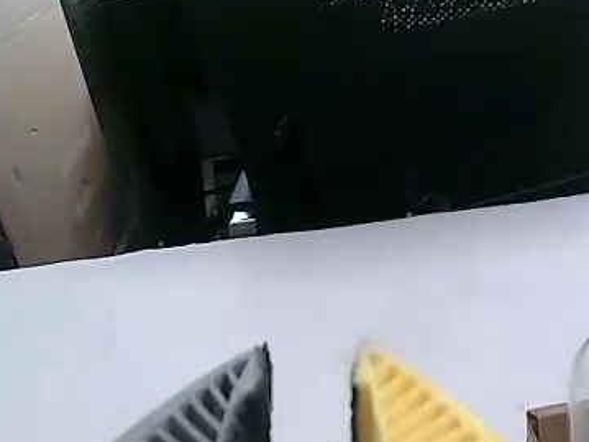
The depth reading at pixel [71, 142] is 1.41 m.
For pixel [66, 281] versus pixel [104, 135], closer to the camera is pixel [66, 281].
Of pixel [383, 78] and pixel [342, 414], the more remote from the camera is pixel [383, 78].
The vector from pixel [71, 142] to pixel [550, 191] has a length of 1.00 m.
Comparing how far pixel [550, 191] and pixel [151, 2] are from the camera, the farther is pixel [151, 2].
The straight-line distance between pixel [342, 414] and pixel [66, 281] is 0.22 m.
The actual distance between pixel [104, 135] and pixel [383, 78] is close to 1.10 m.
